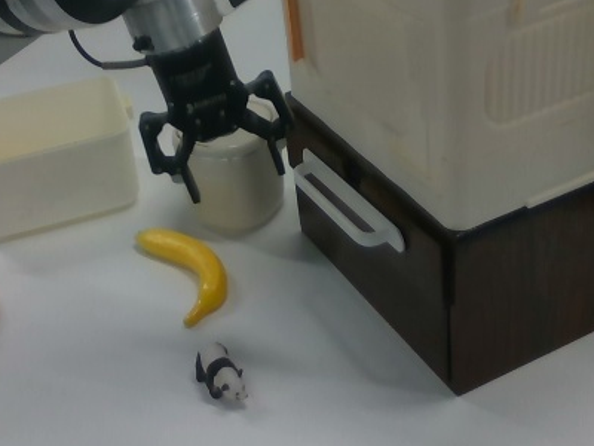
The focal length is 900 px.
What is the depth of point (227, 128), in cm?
88.3
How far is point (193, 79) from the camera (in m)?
0.831
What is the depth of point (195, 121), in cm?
86.9
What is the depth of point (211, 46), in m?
0.830
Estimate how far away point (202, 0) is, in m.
0.810
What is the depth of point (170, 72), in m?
0.832
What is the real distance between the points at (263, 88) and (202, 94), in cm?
6.4
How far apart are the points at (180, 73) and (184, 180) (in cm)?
12.4
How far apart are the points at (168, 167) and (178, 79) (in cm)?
10.7
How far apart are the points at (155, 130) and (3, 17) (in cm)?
18.9
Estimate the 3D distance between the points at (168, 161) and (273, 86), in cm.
13.2
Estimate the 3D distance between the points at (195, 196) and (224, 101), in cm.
10.7
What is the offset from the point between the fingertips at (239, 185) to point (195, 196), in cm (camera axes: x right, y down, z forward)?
-4.5, 1.2, -0.9
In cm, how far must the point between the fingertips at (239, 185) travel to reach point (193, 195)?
4.9
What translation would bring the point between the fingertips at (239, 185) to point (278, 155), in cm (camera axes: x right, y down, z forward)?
3.9, -3.0, -2.4
